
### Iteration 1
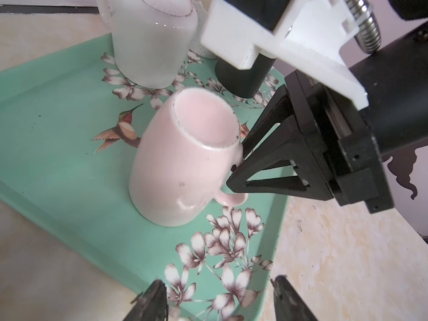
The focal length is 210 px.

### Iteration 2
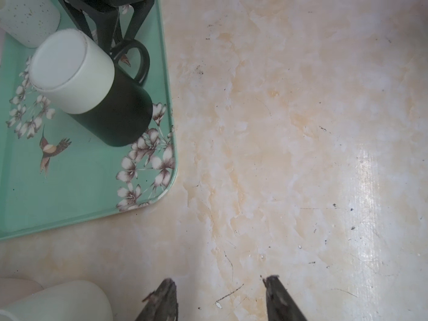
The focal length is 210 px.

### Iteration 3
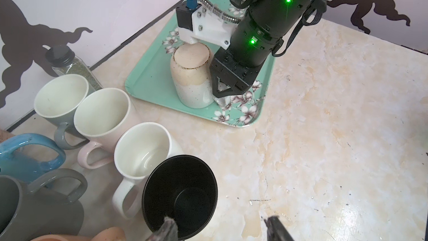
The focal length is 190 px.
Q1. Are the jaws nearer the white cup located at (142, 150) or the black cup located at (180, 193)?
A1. Pretty sure it's the black cup.

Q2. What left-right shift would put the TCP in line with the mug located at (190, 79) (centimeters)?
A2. Best guess: 4.6 cm left.

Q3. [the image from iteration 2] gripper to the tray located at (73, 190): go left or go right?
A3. From what I can see, left.

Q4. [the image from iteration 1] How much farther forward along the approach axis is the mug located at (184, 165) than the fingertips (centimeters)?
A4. 6.2 cm along the approach axis.

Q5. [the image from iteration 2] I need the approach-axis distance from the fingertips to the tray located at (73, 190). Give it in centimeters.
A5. 18.4 cm more.

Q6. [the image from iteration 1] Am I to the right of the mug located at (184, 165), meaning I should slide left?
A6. yes

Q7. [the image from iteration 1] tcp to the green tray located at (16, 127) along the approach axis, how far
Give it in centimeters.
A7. Around 12.0 cm to go.

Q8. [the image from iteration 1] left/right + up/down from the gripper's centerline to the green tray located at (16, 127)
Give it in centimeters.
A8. Approximately 17.6 cm left and 4.1 cm up.

